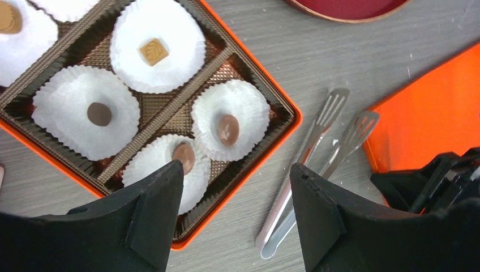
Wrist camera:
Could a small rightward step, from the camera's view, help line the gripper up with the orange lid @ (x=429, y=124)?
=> Yes
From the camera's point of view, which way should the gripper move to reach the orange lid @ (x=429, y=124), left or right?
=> Right
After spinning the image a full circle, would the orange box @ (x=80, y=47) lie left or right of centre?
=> Left
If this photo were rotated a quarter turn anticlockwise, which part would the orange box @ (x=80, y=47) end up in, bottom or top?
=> Bottom
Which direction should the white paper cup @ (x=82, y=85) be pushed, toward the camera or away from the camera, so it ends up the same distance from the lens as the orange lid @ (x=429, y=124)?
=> Away from the camera
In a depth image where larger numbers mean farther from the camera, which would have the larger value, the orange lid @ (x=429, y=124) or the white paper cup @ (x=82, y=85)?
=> The orange lid
